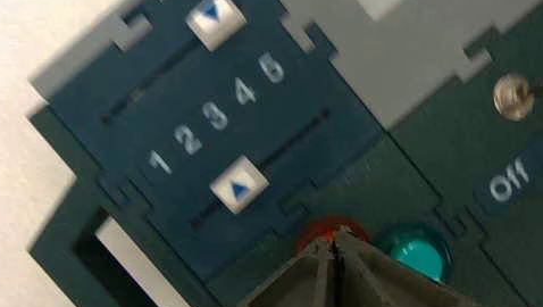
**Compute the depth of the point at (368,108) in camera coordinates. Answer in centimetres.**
19.9 centimetres.

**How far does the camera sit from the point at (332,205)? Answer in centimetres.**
20.0 centimetres.

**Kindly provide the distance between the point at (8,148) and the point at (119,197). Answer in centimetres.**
12.9 centimetres.

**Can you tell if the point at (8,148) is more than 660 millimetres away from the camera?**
Nope.

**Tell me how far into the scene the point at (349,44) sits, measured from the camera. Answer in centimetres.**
19.9 centimetres.

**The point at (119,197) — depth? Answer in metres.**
0.203 metres.

